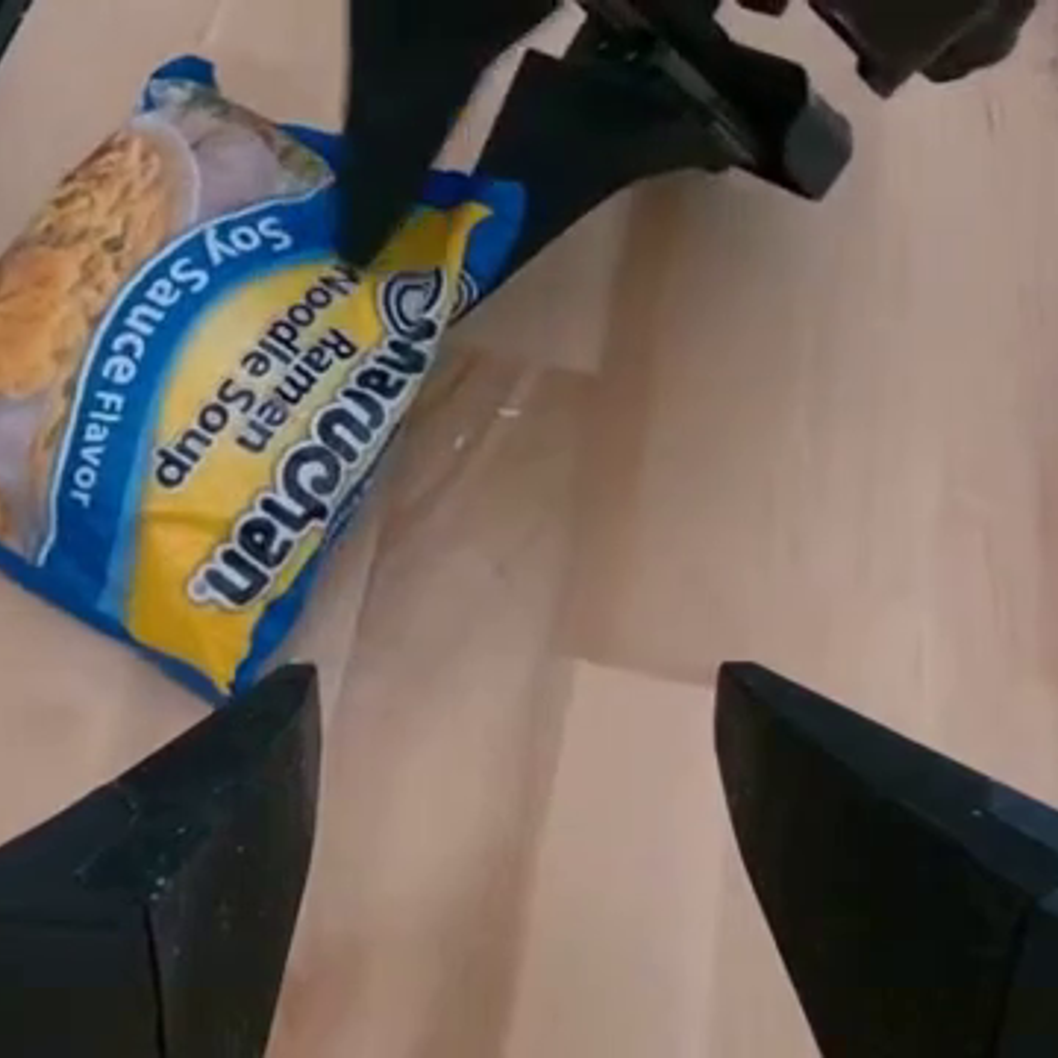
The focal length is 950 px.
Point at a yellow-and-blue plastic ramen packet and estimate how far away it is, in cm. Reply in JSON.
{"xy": [136, 427], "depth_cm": 20.2}
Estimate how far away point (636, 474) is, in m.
0.24
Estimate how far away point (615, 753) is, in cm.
21.5
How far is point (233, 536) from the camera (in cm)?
20.0
